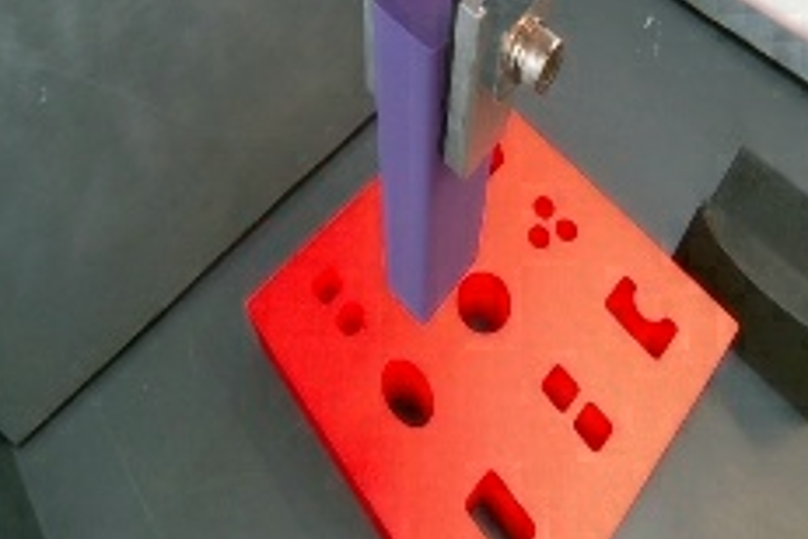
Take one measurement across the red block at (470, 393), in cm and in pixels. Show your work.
Physical span ≈ 22.7 cm
Opposite edges: (365, 502), (633, 226)
Apparent span = √((633 − 365)² + (502 − 226)²) = 385 px
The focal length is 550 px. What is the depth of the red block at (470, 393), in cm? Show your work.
Depth = focal length × physical span ÷ apparent span = 550 × 22.7 ÷ 385 = 32.4 cm
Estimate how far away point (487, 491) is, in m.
0.331
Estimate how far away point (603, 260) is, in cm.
37.1
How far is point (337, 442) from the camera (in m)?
0.323
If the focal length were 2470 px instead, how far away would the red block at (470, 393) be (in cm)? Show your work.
Depth = focal length × physical span ÷ apparent span = 2470 × 22.7 ÷ 385 = 145.6 cm
